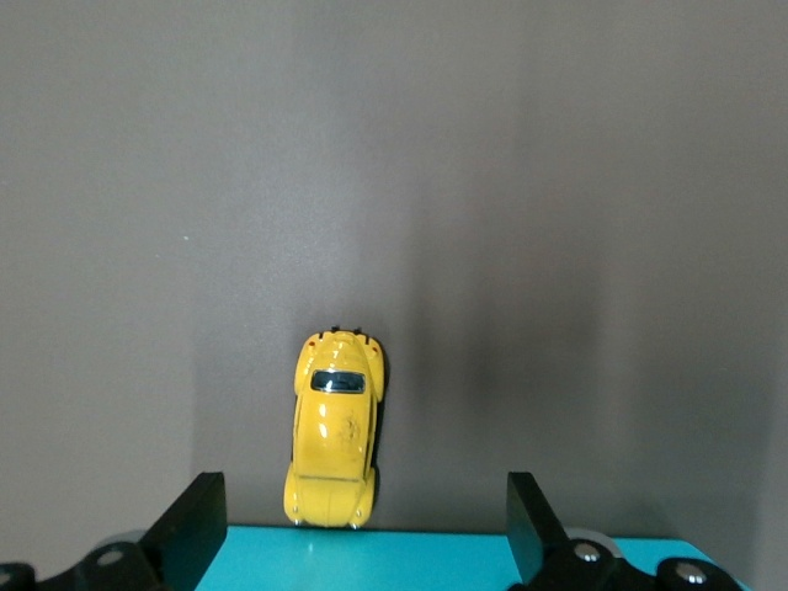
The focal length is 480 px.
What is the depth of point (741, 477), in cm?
28.5
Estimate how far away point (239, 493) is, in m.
0.268
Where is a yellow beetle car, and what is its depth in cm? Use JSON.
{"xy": [333, 429], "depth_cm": 23.4}
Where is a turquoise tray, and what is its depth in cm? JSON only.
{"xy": [369, 560], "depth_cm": 23.9}
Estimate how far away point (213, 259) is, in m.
0.255
